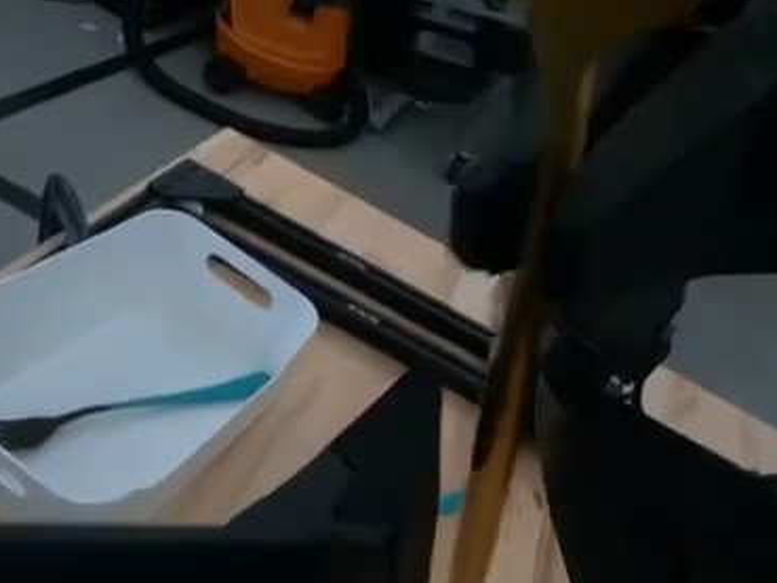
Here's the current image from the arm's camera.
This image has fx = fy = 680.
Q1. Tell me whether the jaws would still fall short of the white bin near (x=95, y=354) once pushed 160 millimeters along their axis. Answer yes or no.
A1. yes

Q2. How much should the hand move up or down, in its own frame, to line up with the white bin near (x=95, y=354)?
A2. Move the gripper 139 millimeters down.

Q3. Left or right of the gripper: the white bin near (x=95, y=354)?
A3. Left, no doubt.

